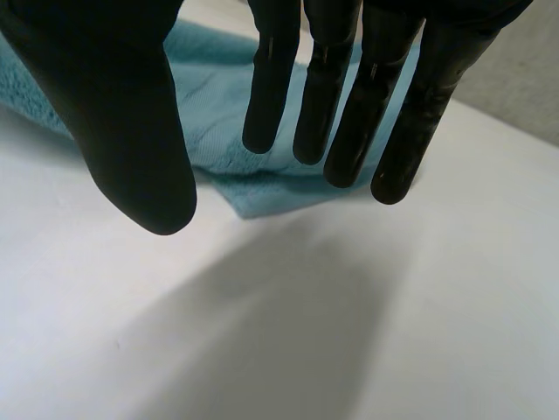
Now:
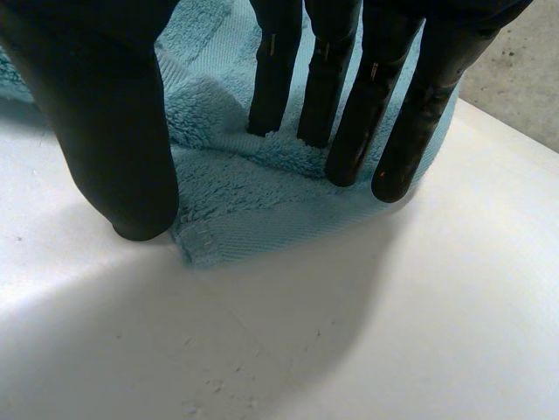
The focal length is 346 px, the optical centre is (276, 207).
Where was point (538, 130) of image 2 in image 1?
[497, 110]
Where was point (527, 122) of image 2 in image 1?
[488, 104]
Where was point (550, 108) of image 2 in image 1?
[504, 91]
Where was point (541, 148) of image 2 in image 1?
[499, 125]
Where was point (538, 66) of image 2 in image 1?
[490, 58]
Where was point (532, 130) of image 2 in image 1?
[492, 110]
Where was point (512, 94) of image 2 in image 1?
[472, 81]
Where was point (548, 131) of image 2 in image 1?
[505, 110]
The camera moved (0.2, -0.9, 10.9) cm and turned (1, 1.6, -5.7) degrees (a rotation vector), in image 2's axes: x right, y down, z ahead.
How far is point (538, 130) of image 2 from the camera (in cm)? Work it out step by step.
Same point in image 1: (497, 110)
Lens distortion: small
With the camera's turn undone = (497, 110) rotated by (-1, -1.6, 5.7) degrees = (491, 140)
Parallax in x = 491 - 538 = -47 px
Pixels from centre = 491 - 276 = 215 px
Depth = (focal length * move right - pixels from centre * move ahead) / parallax = (346 * 0.2 - 215 * 10.9) / (-47) = (69.2 - 2343.5) / (-47) = -2274.3 / (-47) = 48.4 cm
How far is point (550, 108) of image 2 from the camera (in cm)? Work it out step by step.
Same point in image 1: (504, 91)
Lens distortion: small
With the camera's turn undone = (504, 91) rotated by (-1, -1.6, 5.7) degrees = (499, 122)
Parallax in x = 499 - 550 = -51 px
Pixels from centre = 499 - 276 = 223 px
Depth = (focal length * move right - pixels from centre * move ahead) / parallax = (346 * 0.2 - 223 * 10.9) / (-51) = (69.2 - 2430.7) / (-51) = -2361.5 / (-51) = 46.3 cm
